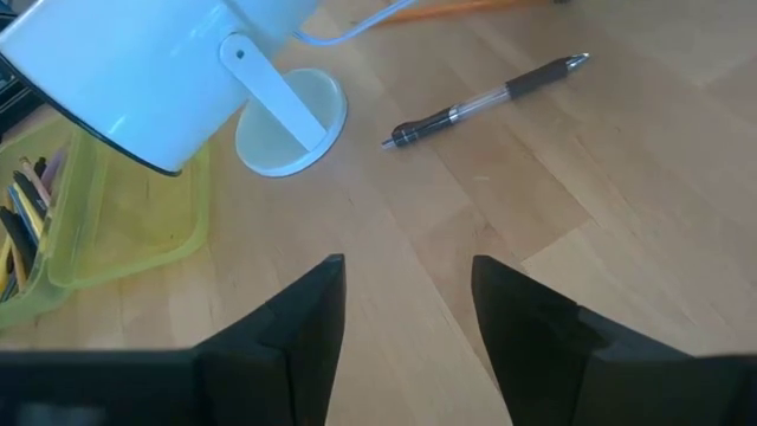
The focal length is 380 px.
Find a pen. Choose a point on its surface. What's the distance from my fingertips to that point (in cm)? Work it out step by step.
Where the fingertips would meet: pixel (414, 275), depth ≈ 10.9 cm
Pen: pixel (491, 97), depth ≈ 26.2 cm
Forward = object depth - fingertip depth = 26.2 - 10.9 = 15.3 cm
Right of the fingertips ≈ 6.8 cm
Down from the fingertips ≈ -9.7 cm
Straight-line distance = √(forward² + right² + down²) = √(15.3² + 6.8² + (-9.7)²) = 19.3 cm
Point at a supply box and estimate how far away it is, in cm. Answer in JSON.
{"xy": [107, 225], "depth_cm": 36.7}
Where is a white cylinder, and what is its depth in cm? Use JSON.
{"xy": [141, 71], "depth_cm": 19.2}
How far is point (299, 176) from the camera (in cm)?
30.1
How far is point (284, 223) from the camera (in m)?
0.287
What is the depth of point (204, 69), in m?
0.207
